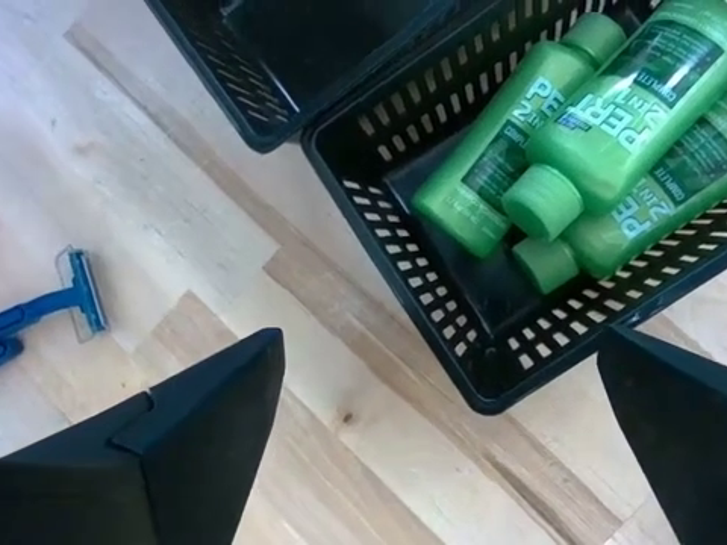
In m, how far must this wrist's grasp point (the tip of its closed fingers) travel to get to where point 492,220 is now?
0.083

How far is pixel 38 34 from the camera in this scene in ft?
0.843

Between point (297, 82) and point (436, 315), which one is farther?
point (297, 82)

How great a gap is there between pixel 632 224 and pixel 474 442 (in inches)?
4.22

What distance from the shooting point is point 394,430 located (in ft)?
0.692

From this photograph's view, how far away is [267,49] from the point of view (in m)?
0.230

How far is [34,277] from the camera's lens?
253 millimetres

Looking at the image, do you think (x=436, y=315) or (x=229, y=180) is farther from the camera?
(x=229, y=180)

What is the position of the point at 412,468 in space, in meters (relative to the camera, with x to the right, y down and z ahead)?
(0.021, 0.084, 0.209)

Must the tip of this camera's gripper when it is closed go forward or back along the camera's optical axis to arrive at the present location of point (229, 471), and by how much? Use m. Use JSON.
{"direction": "back", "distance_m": 0.026}

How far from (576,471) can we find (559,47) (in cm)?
16.4

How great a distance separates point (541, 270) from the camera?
171mm

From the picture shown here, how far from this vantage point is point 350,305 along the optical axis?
21.7cm

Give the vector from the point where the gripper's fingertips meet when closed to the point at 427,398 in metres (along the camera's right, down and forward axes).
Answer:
(0.007, 0.035, 0.100)

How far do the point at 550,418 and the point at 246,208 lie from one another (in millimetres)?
161

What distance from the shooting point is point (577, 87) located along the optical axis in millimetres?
168

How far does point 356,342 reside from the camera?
216 millimetres

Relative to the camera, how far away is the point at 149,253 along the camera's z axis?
240mm

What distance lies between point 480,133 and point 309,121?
0.198 feet

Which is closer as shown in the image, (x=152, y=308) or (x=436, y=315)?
(x=436, y=315)

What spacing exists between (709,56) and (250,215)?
0.606 feet

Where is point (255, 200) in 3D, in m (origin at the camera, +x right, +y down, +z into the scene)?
(-0.048, -0.032, 0.228)

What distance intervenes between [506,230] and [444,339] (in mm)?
54

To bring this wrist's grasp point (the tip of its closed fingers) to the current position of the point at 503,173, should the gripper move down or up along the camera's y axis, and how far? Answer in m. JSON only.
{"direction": "up", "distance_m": 0.054}

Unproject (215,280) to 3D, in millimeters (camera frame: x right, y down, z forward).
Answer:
(-67, 4, 231)
